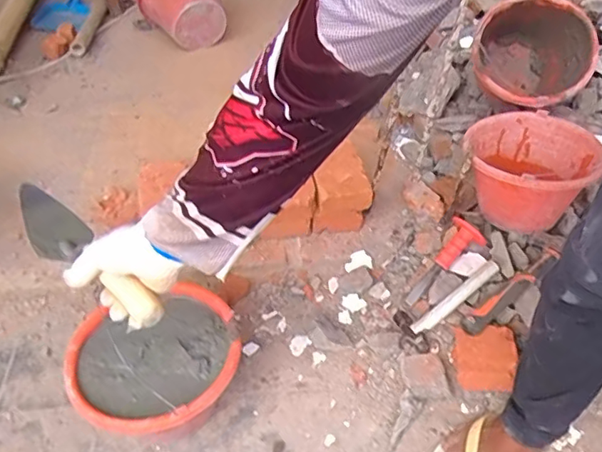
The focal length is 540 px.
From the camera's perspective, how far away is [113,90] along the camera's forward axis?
1409mm

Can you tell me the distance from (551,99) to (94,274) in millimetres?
921

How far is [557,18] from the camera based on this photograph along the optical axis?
111.6 centimetres

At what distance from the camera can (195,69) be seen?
1.497 meters

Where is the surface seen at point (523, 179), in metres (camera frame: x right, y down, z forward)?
(0.394, -0.082, 0.932)

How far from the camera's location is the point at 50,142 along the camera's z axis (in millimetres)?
1238

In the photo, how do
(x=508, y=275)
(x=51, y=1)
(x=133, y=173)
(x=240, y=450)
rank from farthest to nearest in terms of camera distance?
1. (x=51, y=1)
2. (x=133, y=173)
3. (x=508, y=275)
4. (x=240, y=450)

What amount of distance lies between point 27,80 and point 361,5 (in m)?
1.283

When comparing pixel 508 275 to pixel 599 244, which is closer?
pixel 599 244

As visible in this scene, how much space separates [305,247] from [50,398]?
0.516m

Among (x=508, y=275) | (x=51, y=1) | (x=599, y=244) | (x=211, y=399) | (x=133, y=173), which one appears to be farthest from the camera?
(x=51, y=1)

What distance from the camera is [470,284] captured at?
3.223 feet

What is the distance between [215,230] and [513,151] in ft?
2.657

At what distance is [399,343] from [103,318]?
1.642 feet

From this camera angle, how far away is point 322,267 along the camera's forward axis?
1.077 meters

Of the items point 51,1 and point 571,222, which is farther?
point 51,1

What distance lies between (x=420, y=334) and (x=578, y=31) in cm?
72.6

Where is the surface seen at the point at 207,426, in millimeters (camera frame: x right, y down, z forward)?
(-150, 324, 883)

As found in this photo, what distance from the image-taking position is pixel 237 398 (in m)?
0.916

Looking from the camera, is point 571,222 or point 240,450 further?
point 571,222

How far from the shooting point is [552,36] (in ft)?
3.727

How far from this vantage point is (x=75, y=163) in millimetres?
1197

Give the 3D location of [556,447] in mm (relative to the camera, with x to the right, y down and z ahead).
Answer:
(417, 360, 863)
